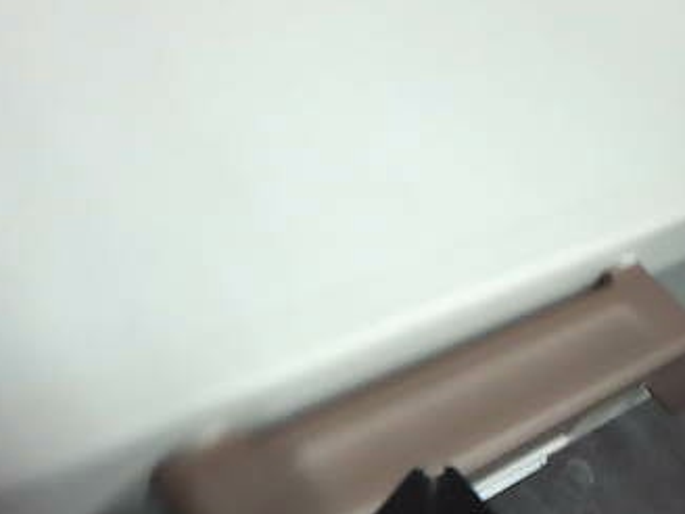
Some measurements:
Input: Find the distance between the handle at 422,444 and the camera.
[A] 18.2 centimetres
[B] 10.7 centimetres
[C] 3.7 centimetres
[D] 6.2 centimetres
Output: [A]
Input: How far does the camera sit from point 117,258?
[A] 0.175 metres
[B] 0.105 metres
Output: [A]
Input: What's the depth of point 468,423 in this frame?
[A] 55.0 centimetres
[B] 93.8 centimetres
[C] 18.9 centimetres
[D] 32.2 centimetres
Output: [C]
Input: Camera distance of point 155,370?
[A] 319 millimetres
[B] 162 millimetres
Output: [B]
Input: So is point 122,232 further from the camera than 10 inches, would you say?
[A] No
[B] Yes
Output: [A]
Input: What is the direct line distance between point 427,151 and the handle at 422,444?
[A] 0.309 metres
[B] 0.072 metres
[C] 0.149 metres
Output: [B]
